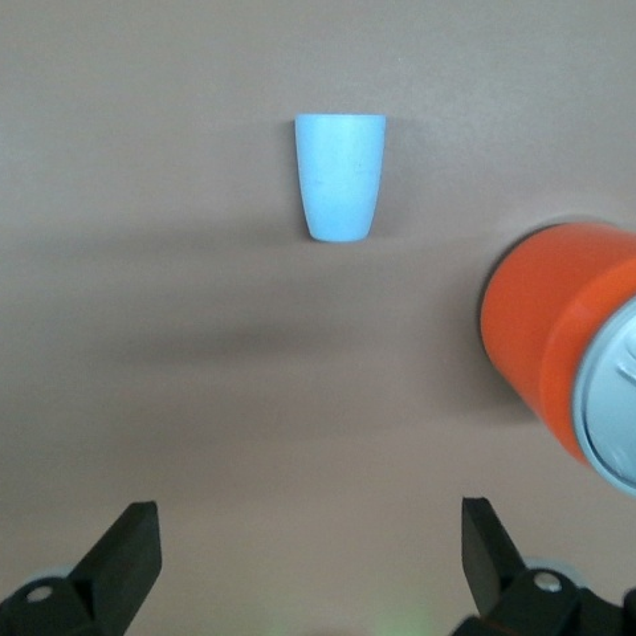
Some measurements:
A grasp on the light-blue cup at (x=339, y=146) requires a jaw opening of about 2.6 in.
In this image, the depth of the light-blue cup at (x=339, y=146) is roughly 15.8 in.
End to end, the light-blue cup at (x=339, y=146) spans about 4.1 in.
